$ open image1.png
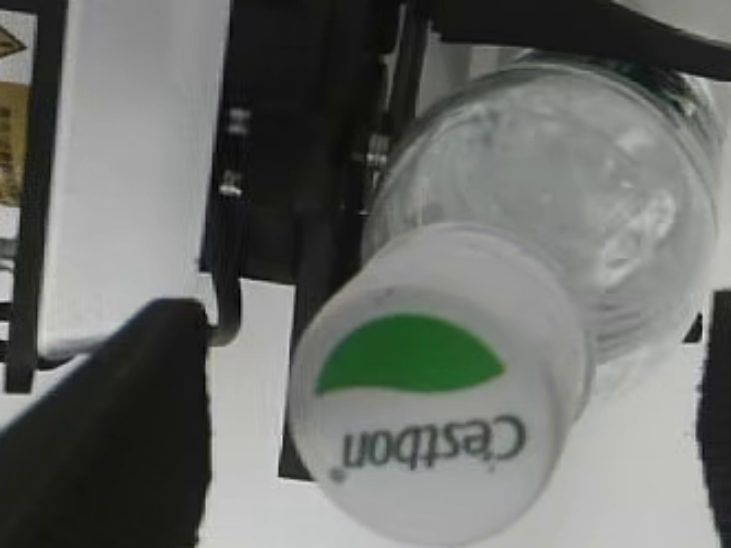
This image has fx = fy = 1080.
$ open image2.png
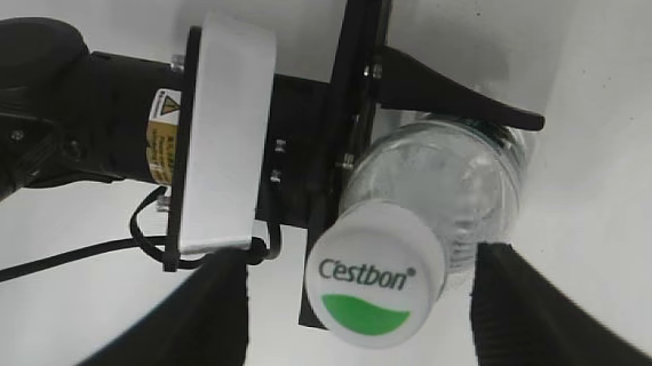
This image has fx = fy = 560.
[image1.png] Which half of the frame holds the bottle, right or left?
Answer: Right
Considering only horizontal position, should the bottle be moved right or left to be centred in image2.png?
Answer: Left
